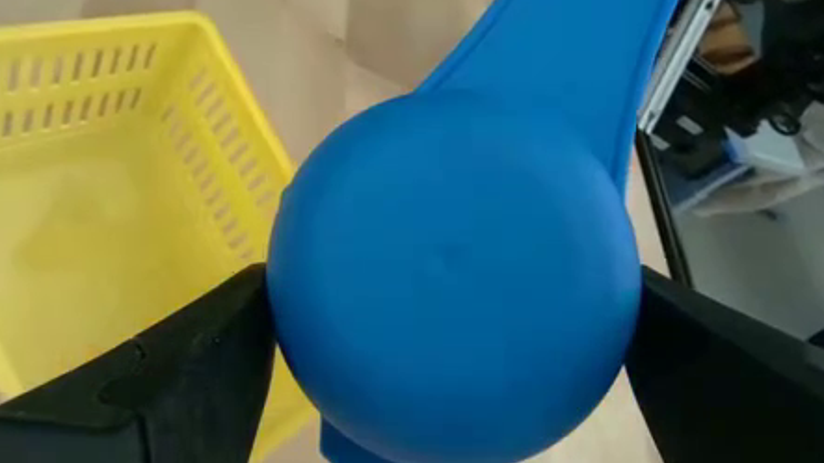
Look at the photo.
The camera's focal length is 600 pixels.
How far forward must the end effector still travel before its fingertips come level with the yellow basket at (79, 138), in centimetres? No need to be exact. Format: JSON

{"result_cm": 13}

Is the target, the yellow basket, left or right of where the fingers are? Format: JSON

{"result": "left"}

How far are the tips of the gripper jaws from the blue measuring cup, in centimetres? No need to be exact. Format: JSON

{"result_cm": 3}

